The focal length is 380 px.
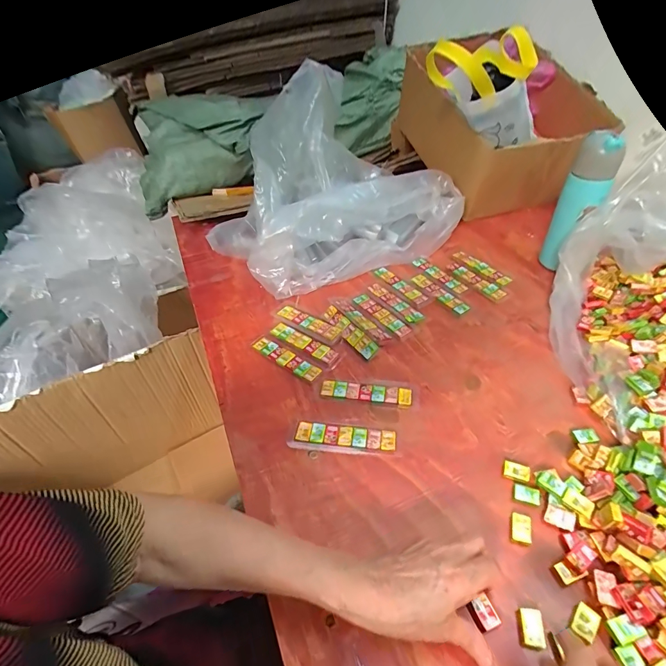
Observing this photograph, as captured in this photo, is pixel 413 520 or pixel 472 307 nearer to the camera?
pixel 413 520

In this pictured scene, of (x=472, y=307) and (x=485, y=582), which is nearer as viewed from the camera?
(x=485, y=582)

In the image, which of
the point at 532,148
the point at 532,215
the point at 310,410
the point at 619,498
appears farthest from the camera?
the point at 532,215

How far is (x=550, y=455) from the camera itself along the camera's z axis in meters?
0.43

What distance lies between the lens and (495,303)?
0.62 m

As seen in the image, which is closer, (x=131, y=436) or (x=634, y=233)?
(x=634, y=233)

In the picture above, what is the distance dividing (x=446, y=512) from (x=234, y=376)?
32.0 cm

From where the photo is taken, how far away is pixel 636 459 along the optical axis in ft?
1.29

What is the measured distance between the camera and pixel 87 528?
252mm

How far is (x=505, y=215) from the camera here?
0.83 m

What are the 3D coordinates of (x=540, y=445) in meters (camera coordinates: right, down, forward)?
(0.243, 0.132, 0.440)

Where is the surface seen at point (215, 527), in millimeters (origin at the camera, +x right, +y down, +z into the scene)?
(-94, 157, 302)

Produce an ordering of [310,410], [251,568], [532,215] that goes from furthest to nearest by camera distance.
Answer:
[532,215] → [310,410] → [251,568]

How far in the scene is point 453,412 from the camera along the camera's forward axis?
482 mm

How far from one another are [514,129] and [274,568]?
0.77 metres

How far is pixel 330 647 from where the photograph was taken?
0.31 meters

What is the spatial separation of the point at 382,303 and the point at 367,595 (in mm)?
431

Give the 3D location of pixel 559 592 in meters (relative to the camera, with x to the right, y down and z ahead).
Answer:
(0.202, 0.232, 0.336)

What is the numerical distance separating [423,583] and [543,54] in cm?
106.3

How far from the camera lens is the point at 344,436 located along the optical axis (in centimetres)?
45.4

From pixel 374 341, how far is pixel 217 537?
0.34 meters

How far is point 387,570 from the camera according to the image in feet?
0.99

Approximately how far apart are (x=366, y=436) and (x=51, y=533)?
0.31m
